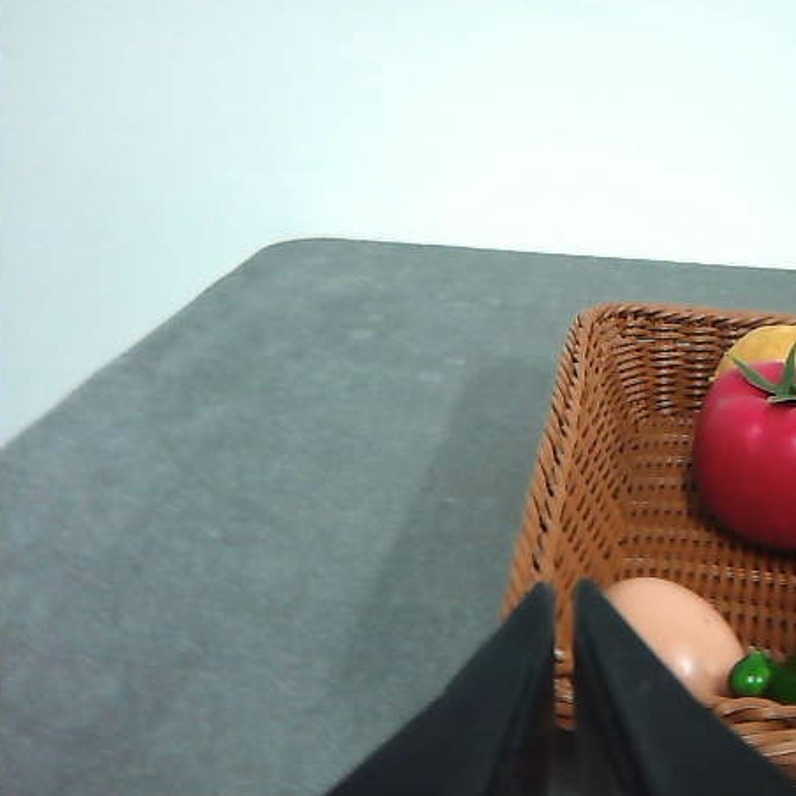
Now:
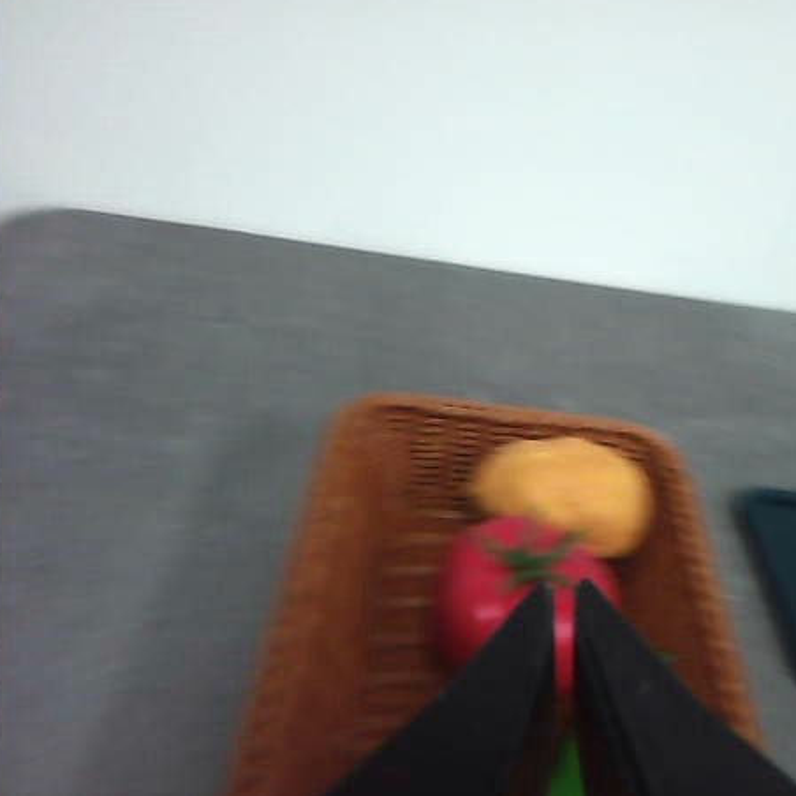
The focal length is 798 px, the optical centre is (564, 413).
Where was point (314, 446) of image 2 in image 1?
[551, 379]
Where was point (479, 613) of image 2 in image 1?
[748, 432]
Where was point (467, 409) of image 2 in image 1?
[703, 311]
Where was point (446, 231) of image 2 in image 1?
[654, 229]
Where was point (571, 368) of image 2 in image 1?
hidden
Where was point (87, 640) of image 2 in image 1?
[366, 501]
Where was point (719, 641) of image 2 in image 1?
out of view
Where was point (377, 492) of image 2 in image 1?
[620, 390]
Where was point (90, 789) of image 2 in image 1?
[377, 605]
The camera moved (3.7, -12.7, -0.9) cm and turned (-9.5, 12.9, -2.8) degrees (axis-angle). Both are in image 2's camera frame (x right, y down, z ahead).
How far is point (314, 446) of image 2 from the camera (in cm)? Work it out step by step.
Same point in image 1: (551, 379)
Lens distortion: small
Corrected for the turn = (551, 379) rotated by (9.5, -12.9, 2.8) degrees = (370, 235)
Disparity in y = 235 - 446 = -211 px
Pixels from centre = 235 - 413 = -178 px
Depth = (focal length · move down - pixels from centre · move ahead) / disparity = (798 · (-12.7) - (-178) · (-0.9)) / (-211) = (-10134.6 - 160.2) / (-211) = -10294.8 / (-211) = 48.8 cm
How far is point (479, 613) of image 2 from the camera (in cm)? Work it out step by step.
Same point in image 1: (748, 432)
Lens distortion: small
Corrected for the turn = (748, 432) rotated by (9.5, -12.9, 2.8) degrees = (568, 304)
Disparity in y = 304 - 613 = -309 px
Pixels from centre = 304 - 413 = -109 px
Depth = (focal length · move down - pixels from centre · move ahead) / disparity = (798 · (-12.7) - (-109) · (-0.9)) / (-309) = (-10134.6 - 98.1) / (-309) = -10232.7 / (-309) = 33.1 cm
